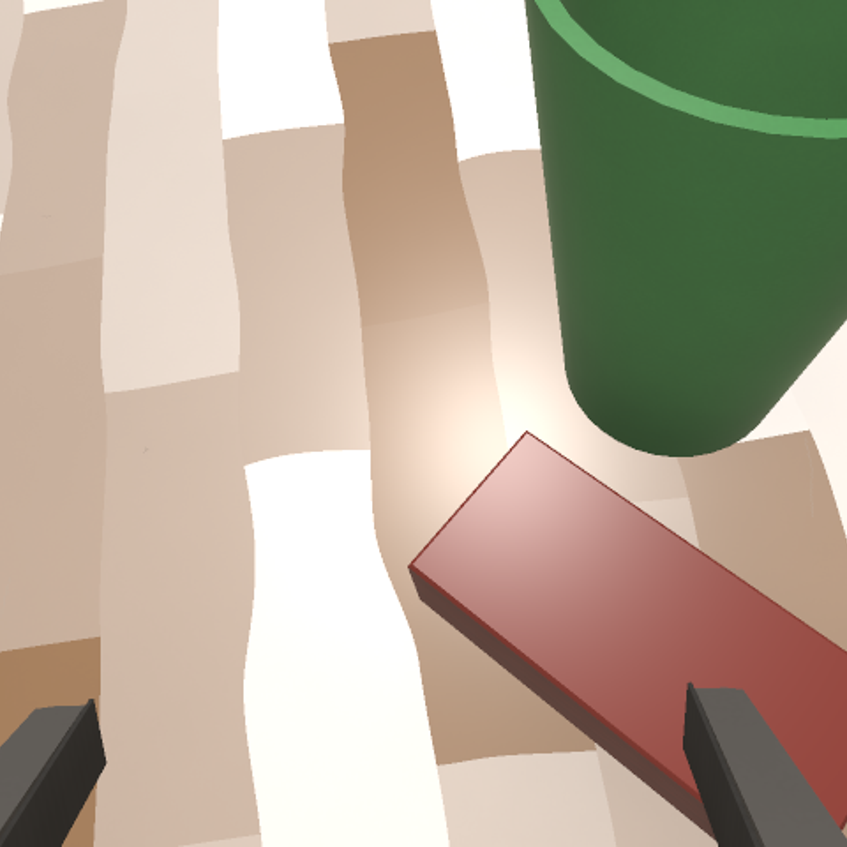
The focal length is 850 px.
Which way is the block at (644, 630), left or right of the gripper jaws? Hmm, right.
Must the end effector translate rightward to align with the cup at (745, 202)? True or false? True
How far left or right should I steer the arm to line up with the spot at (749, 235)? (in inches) Should be 1.9 in to the right.
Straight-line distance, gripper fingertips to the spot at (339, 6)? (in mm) I'd put it at 248 mm.
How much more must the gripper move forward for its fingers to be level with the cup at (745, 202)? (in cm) 2.2 cm or so.
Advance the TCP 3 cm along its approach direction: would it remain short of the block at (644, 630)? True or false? True
